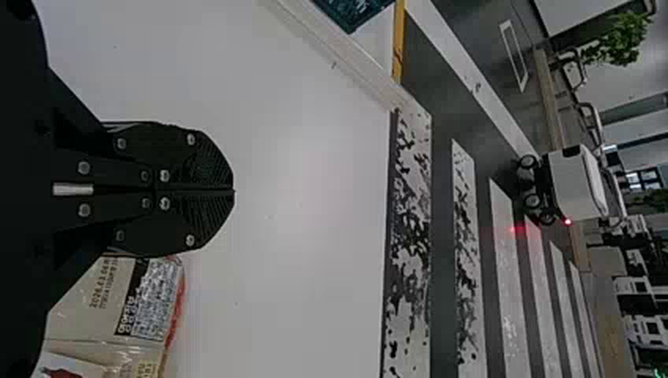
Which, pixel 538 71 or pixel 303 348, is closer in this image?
pixel 303 348

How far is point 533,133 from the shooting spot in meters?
5.223

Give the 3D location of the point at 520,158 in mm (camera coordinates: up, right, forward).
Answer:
(365, 2258, 4244)

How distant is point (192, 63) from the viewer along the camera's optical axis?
336 mm

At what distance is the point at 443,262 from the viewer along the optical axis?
2.170m

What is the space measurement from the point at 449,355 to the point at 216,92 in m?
2.086

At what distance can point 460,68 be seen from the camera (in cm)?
338.7

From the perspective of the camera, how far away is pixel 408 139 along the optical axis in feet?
7.304

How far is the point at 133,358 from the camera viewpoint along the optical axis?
20.8 cm

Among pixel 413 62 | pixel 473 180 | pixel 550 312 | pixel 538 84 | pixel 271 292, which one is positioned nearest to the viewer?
pixel 271 292

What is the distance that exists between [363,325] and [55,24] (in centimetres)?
41.4

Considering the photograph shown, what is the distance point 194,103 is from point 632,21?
869.0 centimetres

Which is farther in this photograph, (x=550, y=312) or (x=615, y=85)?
(x=615, y=85)

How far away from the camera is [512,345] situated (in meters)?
2.668

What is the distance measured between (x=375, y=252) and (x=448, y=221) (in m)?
2.021

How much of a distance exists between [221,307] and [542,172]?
4.377 m

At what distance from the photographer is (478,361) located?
2.191 meters

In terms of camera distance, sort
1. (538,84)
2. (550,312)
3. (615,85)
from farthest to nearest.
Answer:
(615,85), (538,84), (550,312)

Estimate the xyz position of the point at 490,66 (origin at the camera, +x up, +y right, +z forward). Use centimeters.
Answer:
(151.9, 190.3, 428.1)

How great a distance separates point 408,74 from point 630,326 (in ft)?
24.823

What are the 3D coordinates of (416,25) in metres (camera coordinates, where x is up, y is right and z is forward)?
(1.324, 0.633, 2.789)

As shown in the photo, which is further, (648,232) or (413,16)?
(648,232)

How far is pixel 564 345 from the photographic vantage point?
147.07 inches
